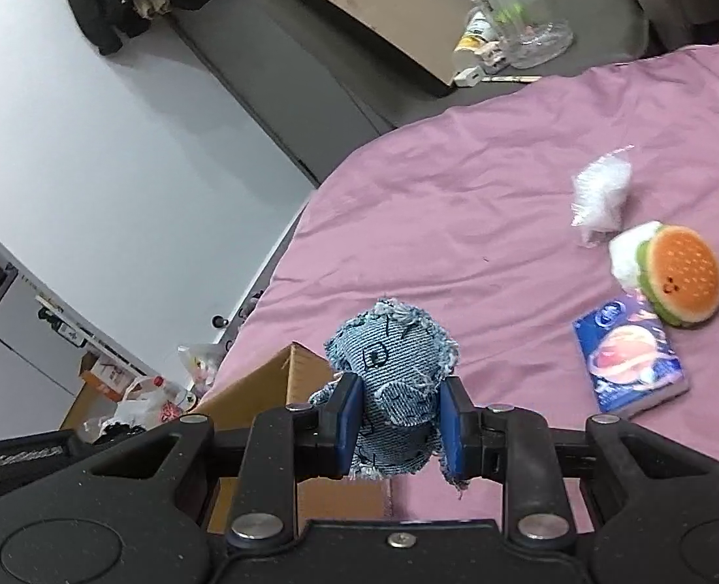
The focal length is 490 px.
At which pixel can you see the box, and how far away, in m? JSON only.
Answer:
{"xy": [271, 387], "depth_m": 0.370}

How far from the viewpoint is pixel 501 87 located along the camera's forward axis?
666 millimetres

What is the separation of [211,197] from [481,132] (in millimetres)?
1239

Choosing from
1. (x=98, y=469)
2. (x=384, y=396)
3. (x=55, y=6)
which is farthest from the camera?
(x=55, y=6)

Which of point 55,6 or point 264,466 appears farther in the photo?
point 55,6

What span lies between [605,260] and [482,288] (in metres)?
0.11

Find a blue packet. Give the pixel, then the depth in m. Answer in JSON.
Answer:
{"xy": [627, 364], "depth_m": 0.240}

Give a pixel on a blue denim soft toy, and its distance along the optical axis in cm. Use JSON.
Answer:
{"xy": [395, 360], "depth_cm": 12.4}

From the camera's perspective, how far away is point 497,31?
2.149 feet

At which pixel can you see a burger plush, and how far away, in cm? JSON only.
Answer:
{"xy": [679, 282], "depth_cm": 23.2}

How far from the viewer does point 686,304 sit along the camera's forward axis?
232 millimetres

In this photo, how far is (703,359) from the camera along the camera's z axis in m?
0.23

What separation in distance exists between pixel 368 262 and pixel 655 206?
305 mm

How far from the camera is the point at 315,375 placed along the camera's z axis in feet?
1.08

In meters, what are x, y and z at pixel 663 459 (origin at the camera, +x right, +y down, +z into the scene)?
(0.053, 0.031, 0.070)

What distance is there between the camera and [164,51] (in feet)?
4.70

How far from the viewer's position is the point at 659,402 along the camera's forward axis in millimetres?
226

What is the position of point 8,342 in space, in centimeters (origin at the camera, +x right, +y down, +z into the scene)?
(-182.7, 28.3, 204.1)

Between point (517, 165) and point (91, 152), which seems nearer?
point (517, 165)

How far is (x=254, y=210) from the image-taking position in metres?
1.70

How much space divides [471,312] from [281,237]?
4.772ft
